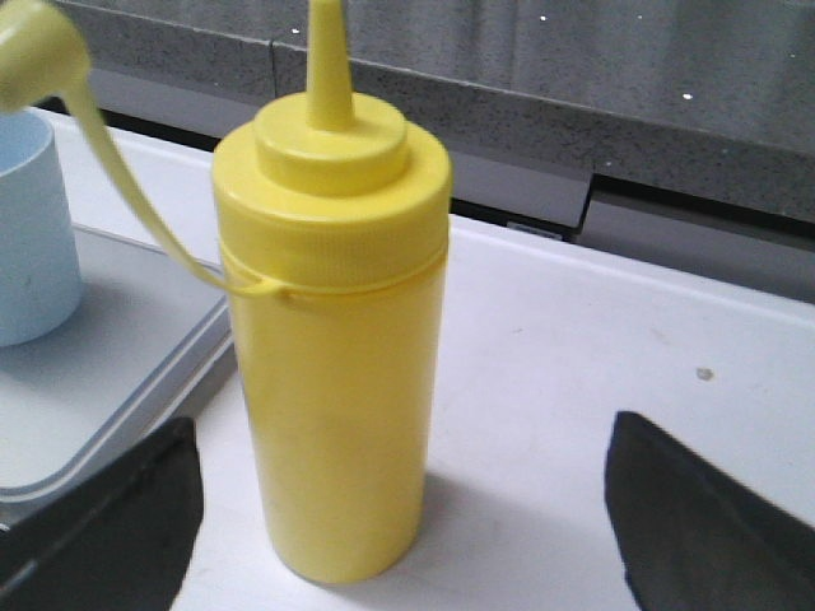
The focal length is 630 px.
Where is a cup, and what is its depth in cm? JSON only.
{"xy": [41, 283], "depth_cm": 25.6}
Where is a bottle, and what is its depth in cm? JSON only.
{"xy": [333, 187], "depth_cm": 14.1}
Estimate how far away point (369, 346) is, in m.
0.160
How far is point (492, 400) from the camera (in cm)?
31.3
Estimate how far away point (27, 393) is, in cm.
25.7
